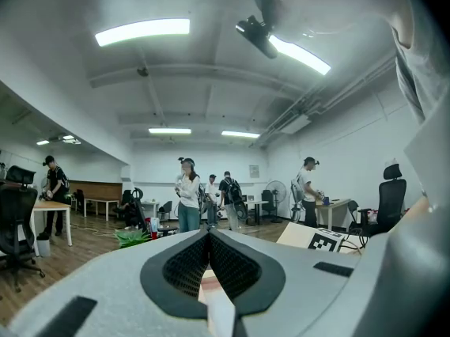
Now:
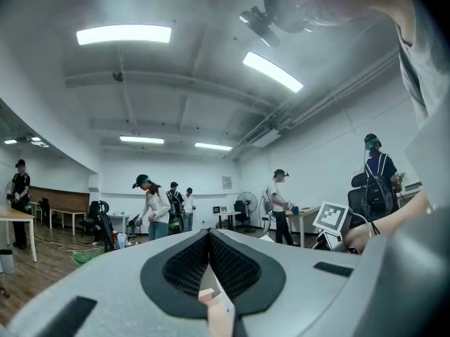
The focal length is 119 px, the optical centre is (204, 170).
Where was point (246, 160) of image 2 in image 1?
[274, 148]
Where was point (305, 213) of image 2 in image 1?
[335, 205]
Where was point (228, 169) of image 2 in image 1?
[255, 157]
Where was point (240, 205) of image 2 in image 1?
[268, 194]
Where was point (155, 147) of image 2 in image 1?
[182, 137]
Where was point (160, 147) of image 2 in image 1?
[188, 137]
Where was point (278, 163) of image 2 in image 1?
[308, 150]
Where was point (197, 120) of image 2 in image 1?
[223, 108]
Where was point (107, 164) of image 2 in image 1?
[138, 156]
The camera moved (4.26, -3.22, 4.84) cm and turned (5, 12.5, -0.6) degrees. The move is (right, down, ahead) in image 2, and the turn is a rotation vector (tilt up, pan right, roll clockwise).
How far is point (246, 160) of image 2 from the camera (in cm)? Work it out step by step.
Match in image 1: (274, 148)
Lens distortion: too large to triangulate
Depth by eye ~ 499.0 cm
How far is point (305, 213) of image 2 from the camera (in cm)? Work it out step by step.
Match in image 1: (335, 205)
Lens distortion: too large to triangulate
Depth by eye ~ 185.7 cm
